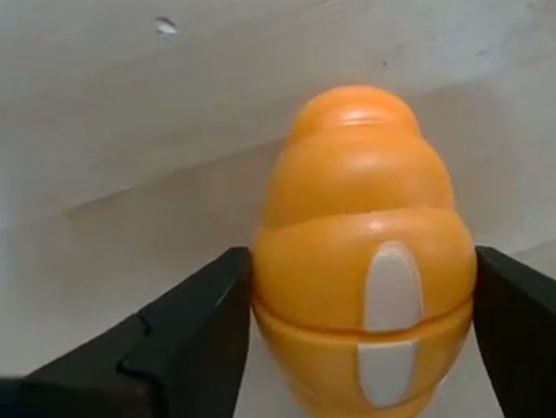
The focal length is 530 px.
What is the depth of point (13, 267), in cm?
11.0
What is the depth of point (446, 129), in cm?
11.6
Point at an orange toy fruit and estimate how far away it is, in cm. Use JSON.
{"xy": [363, 244], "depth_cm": 8.7}
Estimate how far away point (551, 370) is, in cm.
7.6
